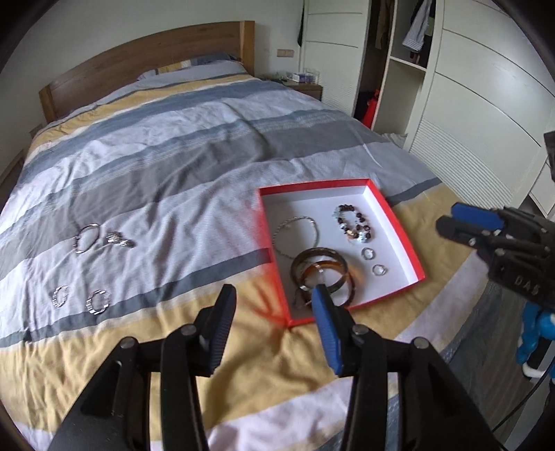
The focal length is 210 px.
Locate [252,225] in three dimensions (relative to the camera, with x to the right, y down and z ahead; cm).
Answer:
(-3.4, -1.3, 32.1)

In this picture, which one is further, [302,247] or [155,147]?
[155,147]

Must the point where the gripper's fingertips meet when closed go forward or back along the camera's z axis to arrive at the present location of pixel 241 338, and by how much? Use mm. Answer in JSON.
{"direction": "forward", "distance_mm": 83}

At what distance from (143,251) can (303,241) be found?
24.7 centimetres

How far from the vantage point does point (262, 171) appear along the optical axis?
1.290ft

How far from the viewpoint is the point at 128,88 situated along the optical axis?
88.3 centimetres

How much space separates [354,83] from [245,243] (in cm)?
151.2

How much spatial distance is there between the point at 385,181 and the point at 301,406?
1.400 ft

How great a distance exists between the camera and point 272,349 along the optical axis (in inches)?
8.48

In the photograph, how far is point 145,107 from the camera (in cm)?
78.6

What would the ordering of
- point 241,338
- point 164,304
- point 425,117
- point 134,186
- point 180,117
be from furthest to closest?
point 425,117 → point 180,117 → point 134,186 → point 164,304 → point 241,338

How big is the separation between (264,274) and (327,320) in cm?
18.8

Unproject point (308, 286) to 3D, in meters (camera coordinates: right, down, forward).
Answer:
(0.043, 0.068, 0.268)

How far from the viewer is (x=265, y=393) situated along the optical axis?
181mm

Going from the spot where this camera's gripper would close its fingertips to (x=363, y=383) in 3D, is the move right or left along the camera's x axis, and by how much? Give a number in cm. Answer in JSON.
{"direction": "right", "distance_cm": 2.8}

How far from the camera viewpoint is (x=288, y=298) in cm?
25.2

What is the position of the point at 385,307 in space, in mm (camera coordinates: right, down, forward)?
(150, 100, 248)

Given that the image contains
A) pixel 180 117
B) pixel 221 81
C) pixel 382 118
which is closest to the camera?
pixel 180 117

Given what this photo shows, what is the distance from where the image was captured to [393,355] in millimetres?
64

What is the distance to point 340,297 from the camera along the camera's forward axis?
26.0 centimetres

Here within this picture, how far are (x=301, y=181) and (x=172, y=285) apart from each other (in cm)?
27.6

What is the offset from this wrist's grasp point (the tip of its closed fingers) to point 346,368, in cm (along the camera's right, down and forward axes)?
(2.6, 1.4, -6.8)

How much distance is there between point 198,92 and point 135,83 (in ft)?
1.915

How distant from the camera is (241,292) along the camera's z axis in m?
0.256

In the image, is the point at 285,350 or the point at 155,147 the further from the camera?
the point at 155,147

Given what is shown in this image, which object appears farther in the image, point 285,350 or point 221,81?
point 221,81

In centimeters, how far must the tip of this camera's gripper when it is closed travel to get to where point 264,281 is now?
13.9
